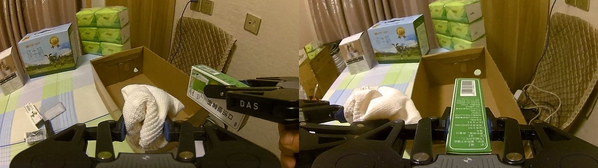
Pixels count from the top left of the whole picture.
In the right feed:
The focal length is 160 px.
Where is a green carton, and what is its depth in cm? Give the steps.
Location: (468, 115)
Edges: (450, 116), (486, 116)
Apparent size = 486 - 450 = 36 px
Actual size ≈ 2.5 cm
Depth = focal length * actual size / apparent size = 160 * 2.5 / 36 = 11.1 cm
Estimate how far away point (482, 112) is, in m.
0.108
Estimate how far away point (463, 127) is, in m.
0.096
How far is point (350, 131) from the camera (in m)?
0.110
